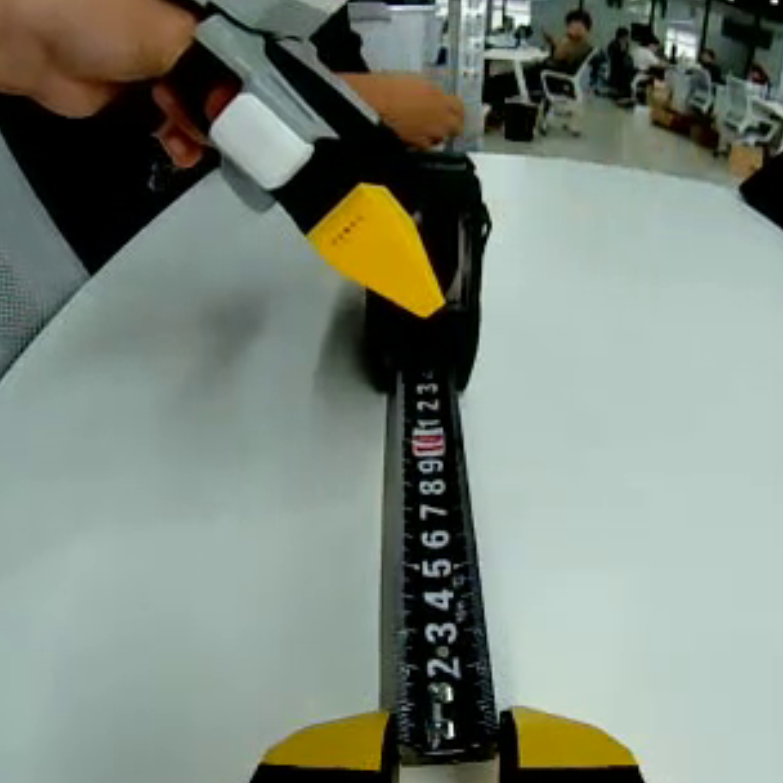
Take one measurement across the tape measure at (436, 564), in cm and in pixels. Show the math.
Physical size ≈ 2.2 cm
Opposite edges: (394, 567), (476, 563)
Apparent size = √((476 − 394)² + (567 − 563)²) = 82 px
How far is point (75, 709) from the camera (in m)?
0.116
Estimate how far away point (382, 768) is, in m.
0.080
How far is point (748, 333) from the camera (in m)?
0.279
